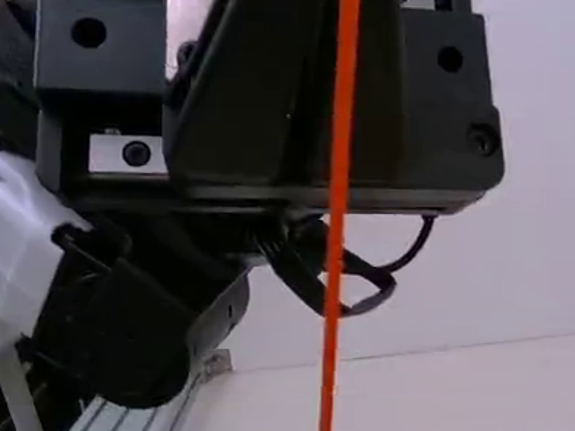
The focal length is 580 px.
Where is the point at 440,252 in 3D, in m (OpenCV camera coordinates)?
(0.207, 0.050, 0.762)

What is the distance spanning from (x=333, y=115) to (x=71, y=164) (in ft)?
0.211

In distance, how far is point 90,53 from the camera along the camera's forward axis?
0.130m

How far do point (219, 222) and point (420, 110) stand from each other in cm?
8.0

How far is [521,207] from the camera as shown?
738 millimetres

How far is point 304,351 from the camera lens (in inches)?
32.03

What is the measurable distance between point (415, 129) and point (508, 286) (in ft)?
2.324

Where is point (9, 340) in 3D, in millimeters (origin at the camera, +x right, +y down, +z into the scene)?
(-502, 228, 1064)

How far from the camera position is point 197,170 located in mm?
107

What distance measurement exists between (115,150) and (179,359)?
109mm

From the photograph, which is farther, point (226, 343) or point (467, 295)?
point (226, 343)

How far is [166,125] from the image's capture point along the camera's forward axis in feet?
0.360

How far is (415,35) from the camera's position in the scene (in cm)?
13.8

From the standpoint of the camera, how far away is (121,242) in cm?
21.9

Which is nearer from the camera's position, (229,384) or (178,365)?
(178,365)

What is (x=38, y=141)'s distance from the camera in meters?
0.129

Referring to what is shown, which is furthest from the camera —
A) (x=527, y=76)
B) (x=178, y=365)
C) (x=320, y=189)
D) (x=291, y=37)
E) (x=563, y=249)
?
(x=563, y=249)
